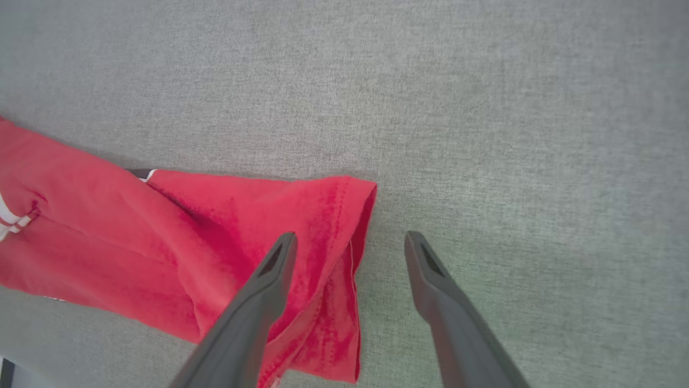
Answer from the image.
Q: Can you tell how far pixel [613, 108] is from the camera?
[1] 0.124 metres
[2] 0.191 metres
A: 1
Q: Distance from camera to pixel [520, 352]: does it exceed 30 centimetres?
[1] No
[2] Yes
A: 1
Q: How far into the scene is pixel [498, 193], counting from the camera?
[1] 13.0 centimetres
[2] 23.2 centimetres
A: 1
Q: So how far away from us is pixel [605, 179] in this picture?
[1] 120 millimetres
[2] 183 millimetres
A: 1
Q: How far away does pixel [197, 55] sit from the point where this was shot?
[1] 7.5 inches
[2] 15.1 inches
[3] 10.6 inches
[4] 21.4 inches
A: 1
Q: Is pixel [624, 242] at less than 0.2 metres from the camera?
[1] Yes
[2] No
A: 1
